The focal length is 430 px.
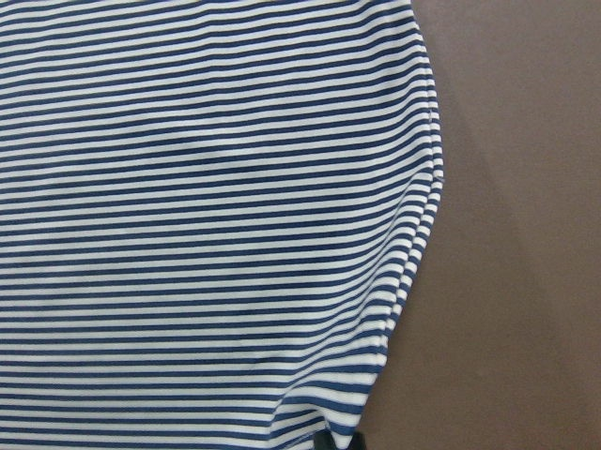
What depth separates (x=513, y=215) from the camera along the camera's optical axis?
8.41 inches

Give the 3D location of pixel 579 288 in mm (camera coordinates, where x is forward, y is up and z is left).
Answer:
(208, -31, -133)

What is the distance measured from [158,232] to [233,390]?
93 millimetres

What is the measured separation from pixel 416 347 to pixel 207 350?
0.11 metres

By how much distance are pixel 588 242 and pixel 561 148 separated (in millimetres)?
47

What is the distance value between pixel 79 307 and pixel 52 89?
0.425ft

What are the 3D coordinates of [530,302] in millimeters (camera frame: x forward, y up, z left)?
(210, -38, -111)

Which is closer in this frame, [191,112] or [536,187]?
[536,187]

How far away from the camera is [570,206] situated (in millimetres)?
210

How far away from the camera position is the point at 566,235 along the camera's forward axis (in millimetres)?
210

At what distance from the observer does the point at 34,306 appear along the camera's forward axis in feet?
0.80

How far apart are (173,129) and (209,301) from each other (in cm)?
9.7

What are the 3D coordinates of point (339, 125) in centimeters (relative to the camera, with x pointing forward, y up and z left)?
(23.3, 5.3, -2.0)

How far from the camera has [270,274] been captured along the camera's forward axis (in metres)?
0.23

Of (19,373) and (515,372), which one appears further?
(19,373)

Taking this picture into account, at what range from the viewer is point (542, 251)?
0.692 ft

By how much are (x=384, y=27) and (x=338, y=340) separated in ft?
0.53

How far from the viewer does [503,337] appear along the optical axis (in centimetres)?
21.1

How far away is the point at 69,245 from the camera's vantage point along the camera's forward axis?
24.5 cm

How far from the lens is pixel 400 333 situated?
0.22m
